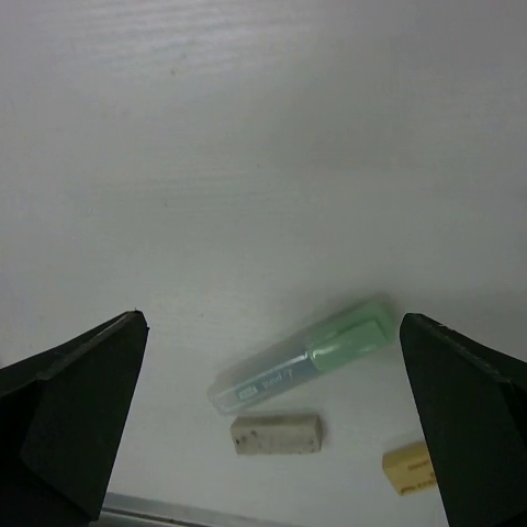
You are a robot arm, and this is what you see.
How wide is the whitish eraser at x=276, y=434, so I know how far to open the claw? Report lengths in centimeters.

Something like 2.3 cm.

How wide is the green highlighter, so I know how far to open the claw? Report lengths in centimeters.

Something like 2.4 cm.

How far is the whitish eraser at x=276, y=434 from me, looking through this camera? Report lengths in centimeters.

Estimated at 25.7 cm.

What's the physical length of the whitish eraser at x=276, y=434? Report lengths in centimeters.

It measures roughly 5.5 cm.

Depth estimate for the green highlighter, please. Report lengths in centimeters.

Roughly 22.8 cm.

